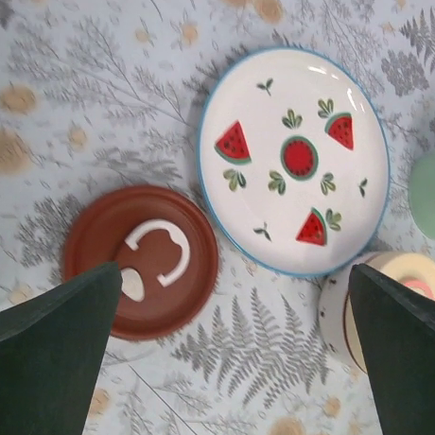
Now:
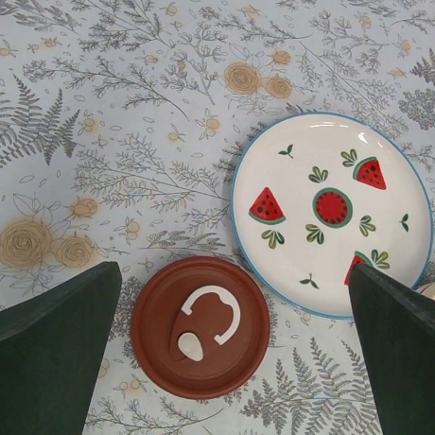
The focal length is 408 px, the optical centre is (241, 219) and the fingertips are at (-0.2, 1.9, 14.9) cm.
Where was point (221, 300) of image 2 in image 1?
[171, 238]
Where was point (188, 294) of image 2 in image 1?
[135, 226]
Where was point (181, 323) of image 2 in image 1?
[123, 258]
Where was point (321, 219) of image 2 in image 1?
[287, 168]
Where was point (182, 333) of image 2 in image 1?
[123, 268]
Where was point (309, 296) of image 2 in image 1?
[260, 247]
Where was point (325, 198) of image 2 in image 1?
[294, 146]
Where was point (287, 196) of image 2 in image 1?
[256, 135]
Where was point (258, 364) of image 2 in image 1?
[199, 310]
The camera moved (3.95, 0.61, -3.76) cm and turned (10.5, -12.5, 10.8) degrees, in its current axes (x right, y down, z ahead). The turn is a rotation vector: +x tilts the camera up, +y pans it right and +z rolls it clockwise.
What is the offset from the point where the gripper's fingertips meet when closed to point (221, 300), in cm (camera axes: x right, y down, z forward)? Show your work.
Match in image 1: (171, 238)
Lens distortion: small
Corrected for the turn = (171, 238) rotated by (-10.5, 12.5, -10.8) degrees = (272, 318)
Parallax in x = 272 - 221 = 51 px
Pixels from centre = 272 - 241 = 31 px
Depth = (focal length · move right - pixels from centre · move ahead) / parallax = (408 · 3.95 - 31 · (-3.76)) / 51 = (1611.6 - (-116.56)) / 51 = 1728.16 / 51 = 33.9 cm
Right of the camera = (x - centre x) · depth / focal length = (221 - 241) · 33.9 / 408 = -1.7 cm
Down from the camera = (y - centre y) · depth / focal length = (300 - 219) · 33.9 / 408 = 6.7 cm
Offset = (right, down, depth) - fingertips = (-1.7, 6.7, 33.9) - (-0.2, 1.9, 14.9) = (-1.5, 4.8, 19.0) cm
Between the fingers? no
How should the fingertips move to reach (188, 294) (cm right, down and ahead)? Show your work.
Match in image 1: (135, 226)
Lens distortion: small
Corrected for the turn = (135, 226) rotated by (-10.5, 12.5, -10.8) degrees = (235, 312)
Parallax in x = 235 - 188 = 47 px
Pixels from centre = 235 - 241 = -6 px
Depth = (focal length · move right - pixels from centre · move ahead) / parallax = (408 · 3.95 - (-6) · (-3.76)) / 47 = (1611.6 - 22.56) / 47 = 1589.04 / 47 = 33.8 cm
Right of the camera = (x - centre x) · depth / focal length = (188 - 241) · 33.8 / 408 = -4.4 cm
Down from the camera = (y - centre y) · depth / focal length = (294 - 219) · 33.8 / 408 = 6.2 cm
Offset = (right, down, depth) - fingertips = (-4.4, 6.2, 33.8) - (-0.2, 1.9, 14.9) = (-4.2, 4.3, 18.9) cm
Between the fingers? no
